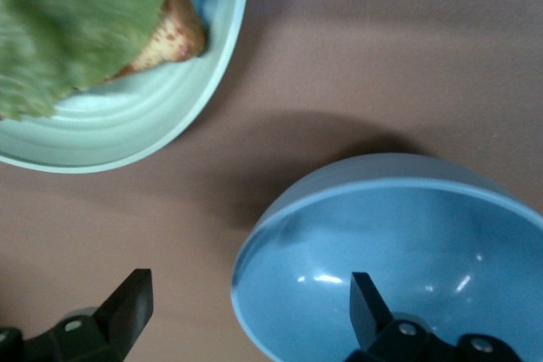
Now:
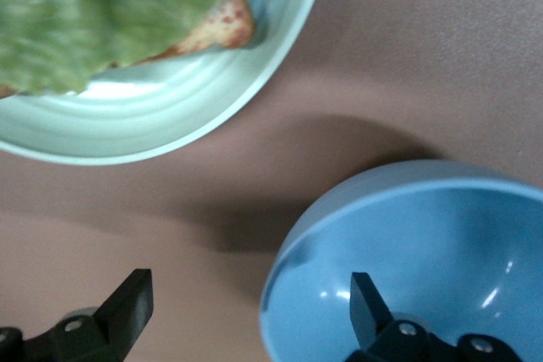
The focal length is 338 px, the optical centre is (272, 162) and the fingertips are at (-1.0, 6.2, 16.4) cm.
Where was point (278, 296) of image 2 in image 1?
[251, 277]
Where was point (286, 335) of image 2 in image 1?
[263, 315]
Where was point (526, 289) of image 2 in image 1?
[495, 276]
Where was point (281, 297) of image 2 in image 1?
[255, 277]
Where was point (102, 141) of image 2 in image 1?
[92, 150]
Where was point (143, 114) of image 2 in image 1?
[123, 123]
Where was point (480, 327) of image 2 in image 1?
[455, 312]
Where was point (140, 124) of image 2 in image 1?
[121, 132]
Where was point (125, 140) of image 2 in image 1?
[109, 148]
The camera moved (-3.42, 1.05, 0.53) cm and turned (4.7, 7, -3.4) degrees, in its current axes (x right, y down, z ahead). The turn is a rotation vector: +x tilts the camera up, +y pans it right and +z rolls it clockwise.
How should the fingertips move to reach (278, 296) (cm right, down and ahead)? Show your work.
Same point in image 1: (251, 277)
Lens distortion: small
Without the rotation = (251, 277) rotated by (-4.7, -7, 3.4) degrees = (200, 308)
Parallax in x = 200 - 278 = -78 px
Pixels from centre = 200 - 272 = -72 px
Depth = (focal length · move right - pixels from centre · move ahead) / parallax = (338 · (-3.42) - (-72) · 0.53) / (-78) = (-1155.96 - (-38.16)) / (-78) = -1117.8 / (-78) = 14.3 cm
Right of the camera = (x - centre x) · depth / focal length = (278 - 272) · 14.3 / 338 = 0.3 cm
Down from the camera = (y - centre y) · depth / focal length = (296 - 162) · 14.3 / 338 = 5.7 cm
Offset = (right, down, depth) - fingertips = (0.3, 5.7, 14.3) - (-1.0, 6.2, 16.4) = (1.3, -0.5, -2.1) cm
Between the fingers? yes
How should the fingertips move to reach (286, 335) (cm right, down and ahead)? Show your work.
Same point in image 1: (263, 315)
Lens distortion: small
Without the rotation = (263, 315) rotated by (-4.7, -7, 3.4) degrees = (210, 350)
Parallax in x = 210 - 286 = -76 px
Pixels from centre = 210 - 272 = -62 px
Depth = (focal length · move right - pixels from centre · move ahead) / parallax = (338 · (-3.42) - (-62) · 0.53) / (-76) = (-1155.96 - (-32.86)) / (-76) = -1123.1 / (-76) = 14.8 cm
Right of the camera = (x - centre x) · depth / focal length = (286 - 272) · 14.8 / 338 = 0.6 cm
Down from the camera = (y - centre y) · depth / focal length = (335 - 162) · 14.8 / 338 = 7.6 cm
Offset = (right, down, depth) - fingertips = (0.6, 7.6, 14.8) - (-1.0, 6.2, 16.4) = (1.6, 1.4, -1.6) cm
Between the fingers? maybe
